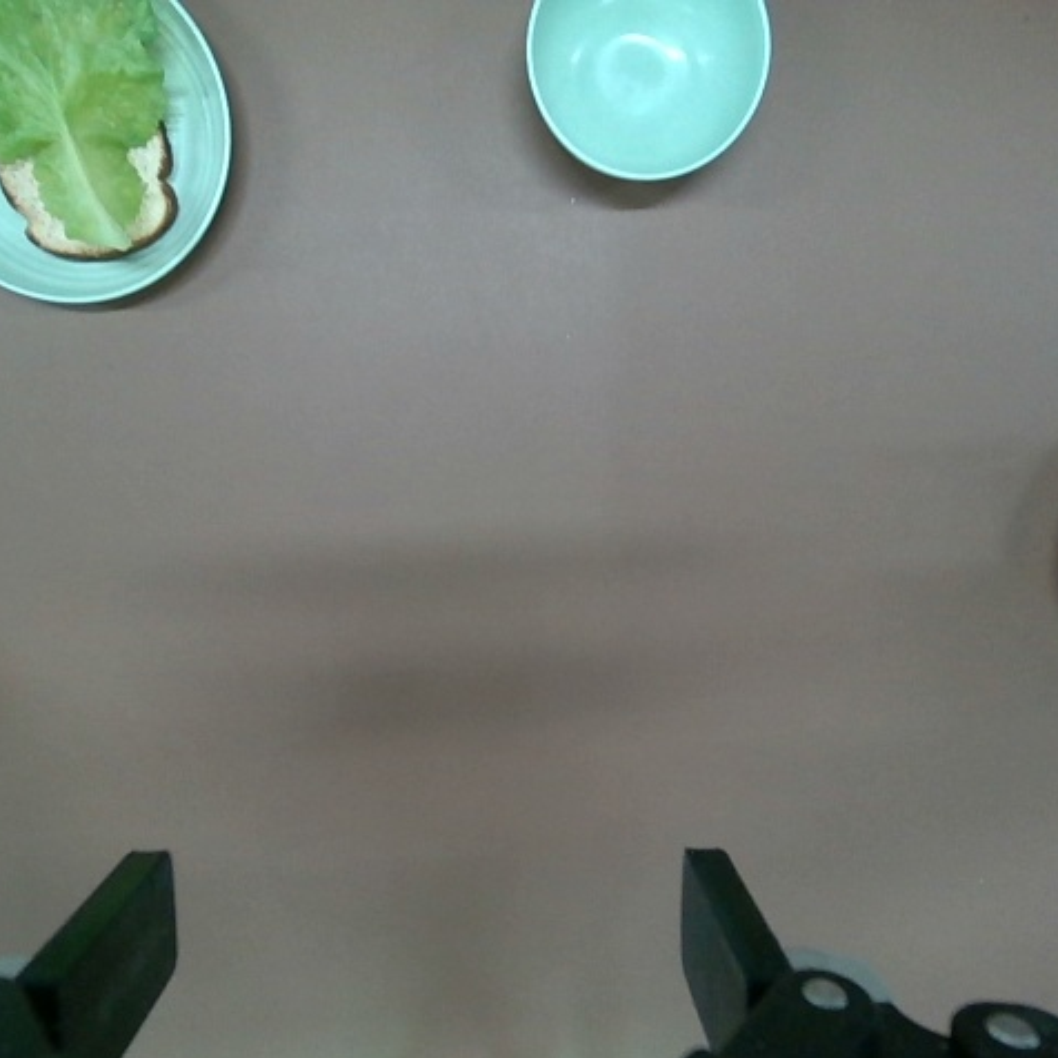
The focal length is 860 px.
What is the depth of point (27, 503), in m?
0.57
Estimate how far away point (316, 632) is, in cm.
58.5
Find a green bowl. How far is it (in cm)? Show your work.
Location: (647, 87)
Edges: (532, 90), (763, 90)
Apparent size = 763 − 532 = 231 px
Real size ≈ 12.9 cm
Distance = focal length × real size / apparent size = 860 × 12.9 / 231 = 48.0 cm
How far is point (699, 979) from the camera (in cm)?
13.7
